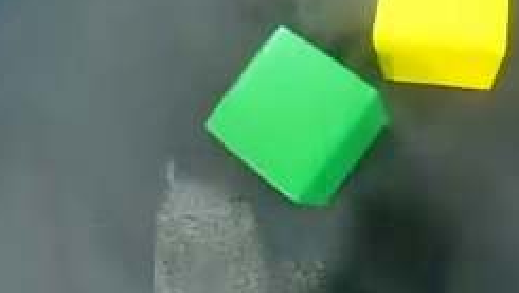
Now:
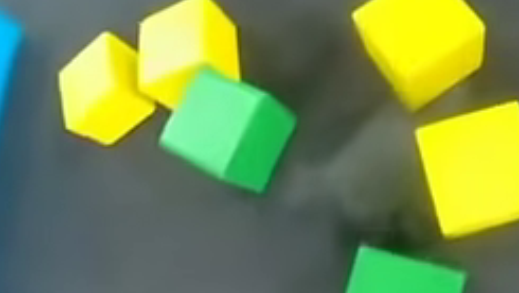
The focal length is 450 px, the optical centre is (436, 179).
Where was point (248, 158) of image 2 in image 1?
out of view
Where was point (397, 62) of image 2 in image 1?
out of view
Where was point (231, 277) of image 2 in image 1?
[159, 52]
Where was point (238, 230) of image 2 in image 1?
[186, 8]
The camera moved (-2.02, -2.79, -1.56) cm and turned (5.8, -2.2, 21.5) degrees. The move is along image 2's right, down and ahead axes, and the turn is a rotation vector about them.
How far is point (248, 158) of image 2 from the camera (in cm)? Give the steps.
Same point in image 1: out of view, so can't triangulate
Depth ≈ 13.1 cm
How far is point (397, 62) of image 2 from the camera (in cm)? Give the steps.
Same point in image 1: out of view, so can't triangulate
Depth ≈ 12.2 cm
